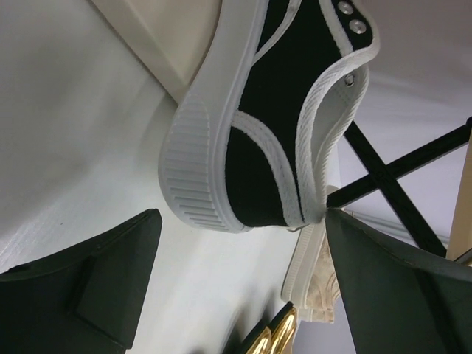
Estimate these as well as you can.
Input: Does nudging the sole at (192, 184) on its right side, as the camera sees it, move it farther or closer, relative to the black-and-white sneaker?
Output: Farther.
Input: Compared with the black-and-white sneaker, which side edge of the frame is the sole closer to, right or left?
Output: Left.
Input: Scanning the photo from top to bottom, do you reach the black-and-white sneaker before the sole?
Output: Yes.
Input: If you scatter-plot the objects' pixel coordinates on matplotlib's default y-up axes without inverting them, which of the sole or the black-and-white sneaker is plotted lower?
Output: The black-and-white sneaker.
